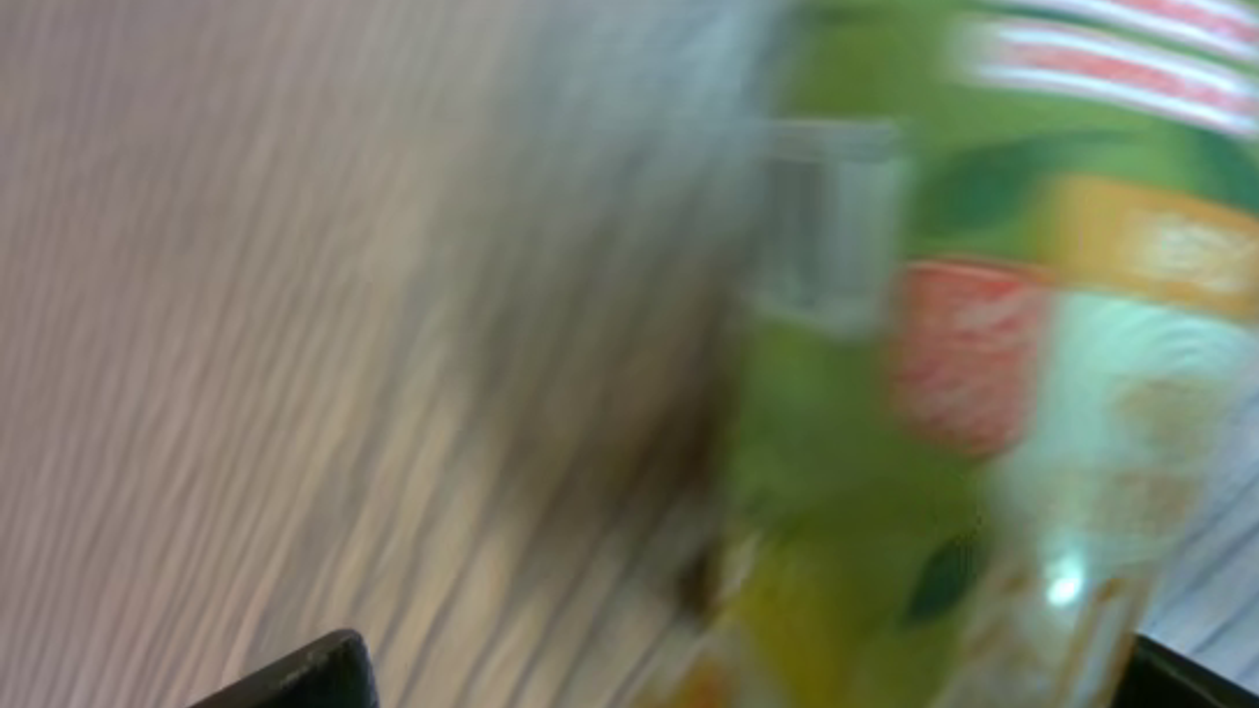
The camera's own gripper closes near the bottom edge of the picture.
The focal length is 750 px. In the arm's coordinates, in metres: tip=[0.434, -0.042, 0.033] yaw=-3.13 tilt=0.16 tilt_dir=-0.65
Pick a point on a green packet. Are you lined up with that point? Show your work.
Green packet: at (1068, 151)
Where the gripper would land: (767, 508)
Gap right in the image: about 0.030 m
Gap up in the image: about 0.064 m
Image right, in the arm's axes = (cos(yaw), sin(yaw)) = (cos(-3.13), sin(-3.13)) = (-1.000, -0.012)
Image up, in the arm's axes = (-sin(yaw), cos(yaw)) = (0.012, -1.000)
Move = gap right * image right + gap up * image up = 0.030 * (-1.000, -0.012) + 0.064 * (0.012, -1.000) = (-0.029, -0.064) m
Target = tip + move = (0.434, -0.042) + (-0.029, -0.064) = (0.405, -0.106) m
Length of the move = sqrt((-0.029)^2 + (-0.064)^2) = 0.070 m
Lined up (within 0.02 m)? 0.070 >= 0.02, so no
